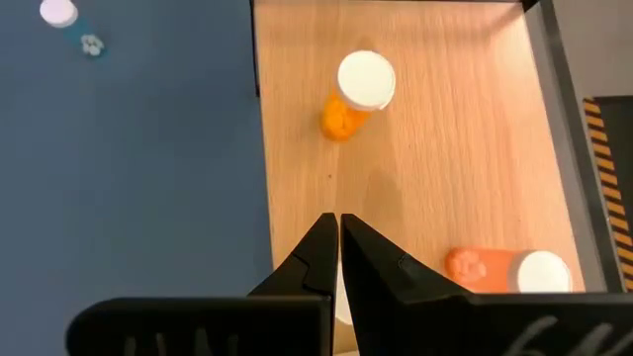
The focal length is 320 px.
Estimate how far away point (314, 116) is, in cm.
19.8
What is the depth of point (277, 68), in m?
0.200
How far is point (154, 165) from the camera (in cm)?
32.2
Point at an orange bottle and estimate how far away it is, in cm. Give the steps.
Pixel: (361, 95)
Edge pixels: (337, 89), (384, 107)
Size in pixels = sqrt((384 - 337)^2 + (107 - 89)^2) = 50 px
Actual size ≈ 2.2 cm
Distance from the camera = focal length * actual size / size in pixels = 320 * 2.2 / 50 = 14.1 cm
